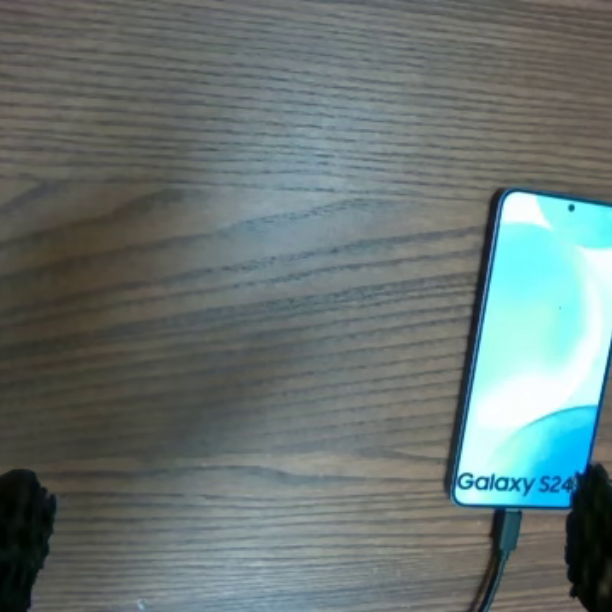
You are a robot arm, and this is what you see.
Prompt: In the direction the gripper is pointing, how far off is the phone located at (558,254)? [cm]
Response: Around 17.9 cm

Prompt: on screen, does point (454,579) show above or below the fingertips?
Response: Below

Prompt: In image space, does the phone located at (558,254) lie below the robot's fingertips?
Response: No

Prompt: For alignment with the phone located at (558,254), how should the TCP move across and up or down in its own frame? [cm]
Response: 11.7 cm to the right, then 2.2 cm down

